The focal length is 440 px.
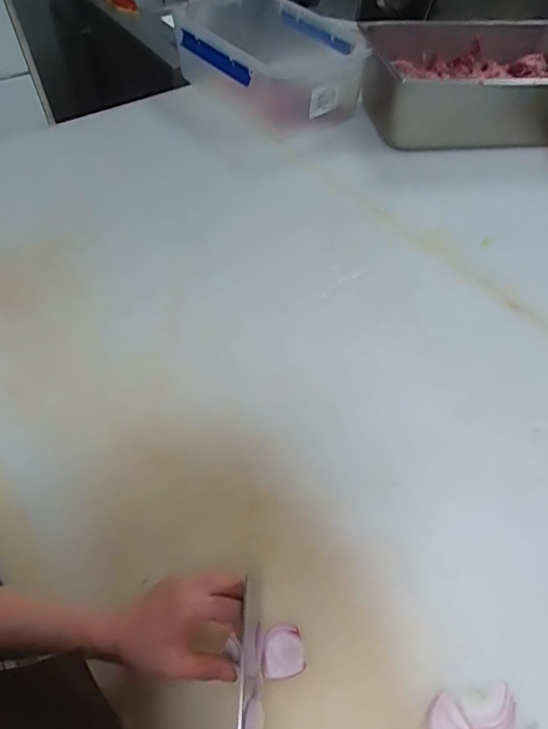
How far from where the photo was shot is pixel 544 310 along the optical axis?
27.38 inches

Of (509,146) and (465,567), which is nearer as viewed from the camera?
(465,567)

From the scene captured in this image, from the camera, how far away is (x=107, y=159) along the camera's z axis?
3.537 feet

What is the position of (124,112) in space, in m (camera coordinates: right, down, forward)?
(-0.331, -0.555, 1.039)

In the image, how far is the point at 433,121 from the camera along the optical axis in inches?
36.49

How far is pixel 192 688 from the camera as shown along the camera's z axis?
15.49 inches

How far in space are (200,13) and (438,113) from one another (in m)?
0.673

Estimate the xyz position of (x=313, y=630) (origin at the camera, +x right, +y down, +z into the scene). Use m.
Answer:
(0.042, 0.278, 0.442)

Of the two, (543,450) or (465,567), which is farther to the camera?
(543,450)

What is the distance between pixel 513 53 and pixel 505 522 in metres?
1.110

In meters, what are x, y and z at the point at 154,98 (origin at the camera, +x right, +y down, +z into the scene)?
(-0.273, -0.605, 1.073)

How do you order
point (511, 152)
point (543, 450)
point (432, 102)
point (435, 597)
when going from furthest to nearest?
point (511, 152) > point (432, 102) > point (543, 450) > point (435, 597)

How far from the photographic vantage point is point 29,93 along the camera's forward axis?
978 millimetres

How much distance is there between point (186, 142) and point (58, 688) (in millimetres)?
1100

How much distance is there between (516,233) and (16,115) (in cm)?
105.4

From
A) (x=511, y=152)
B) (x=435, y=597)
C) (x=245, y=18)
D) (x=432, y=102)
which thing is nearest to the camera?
(x=435, y=597)

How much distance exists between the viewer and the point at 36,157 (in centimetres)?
99.1

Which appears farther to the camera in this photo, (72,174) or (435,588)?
(72,174)

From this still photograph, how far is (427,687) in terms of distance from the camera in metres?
0.402

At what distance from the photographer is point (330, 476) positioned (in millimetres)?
534

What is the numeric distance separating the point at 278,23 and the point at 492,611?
132.8 cm

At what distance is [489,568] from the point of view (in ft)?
1.548

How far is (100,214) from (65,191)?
99mm
